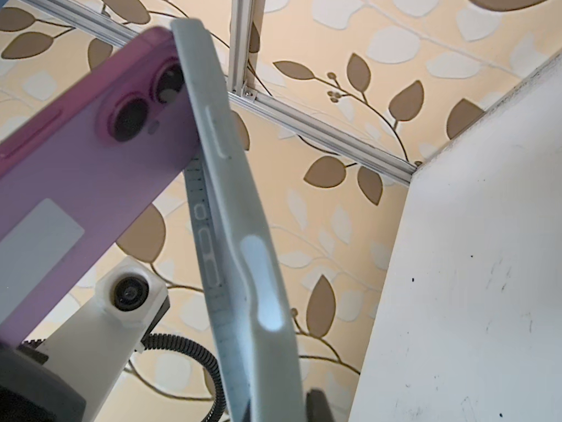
What distance is the surface at column 22, row 260 from the camera at? I need it in centimetres. Just the number.
11.4
What distance is the surface at column 478, row 26 from the camera at? I need it in centimetres. Just the number.
48.6
What distance is the surface at column 258, row 42 from the camera at? I need it in centimetres. Just the number.
67.6
What distance is the surface at column 421, row 305 from the camera at? I need it in centimetres. Just the number.
52.5
